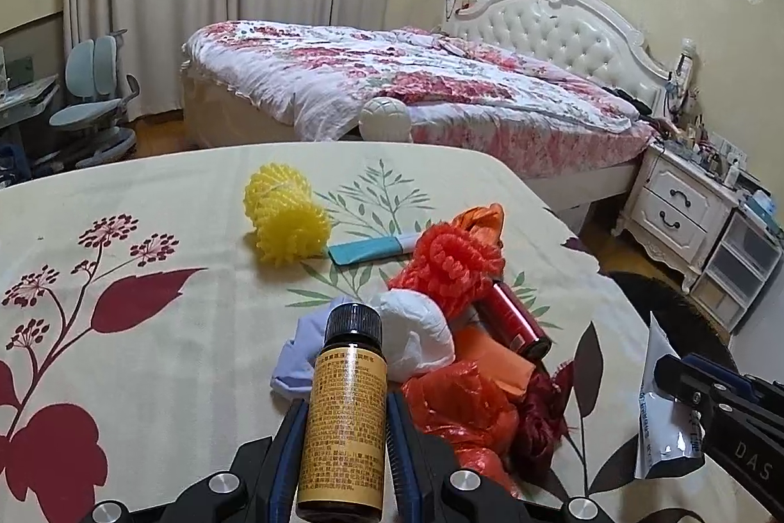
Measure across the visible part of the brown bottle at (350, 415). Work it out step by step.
True span ≈ 2.1 cm
Edge pixels: (309, 413), (385, 417)
Span in the image = sqrt((385 - 309)^2 + (417 - 413)^2) = 76 px
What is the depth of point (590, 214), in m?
1.619
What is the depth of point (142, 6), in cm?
172.6
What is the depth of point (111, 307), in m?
0.225
